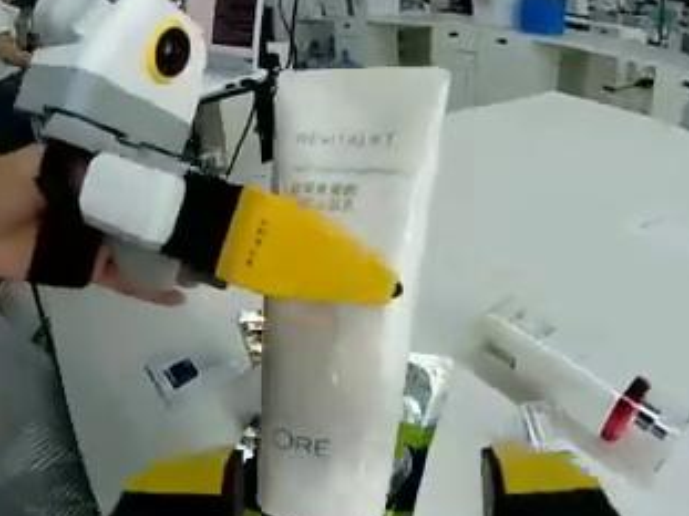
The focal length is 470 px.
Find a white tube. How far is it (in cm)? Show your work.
Position in the image: (355, 133)
Edges: (267, 331), (408, 339)
Size in the image = √((408 - 267)² + (339 - 331)²) = 141 px
True size ≈ 4.2 cm
Depth = focal length · true size / size in the image = 470 · 4.2 / 141 = 14.0 cm
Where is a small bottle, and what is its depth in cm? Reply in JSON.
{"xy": [625, 424], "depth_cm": 23.4}
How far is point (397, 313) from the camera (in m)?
0.13
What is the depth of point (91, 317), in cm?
38.2
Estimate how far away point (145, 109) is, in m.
0.17
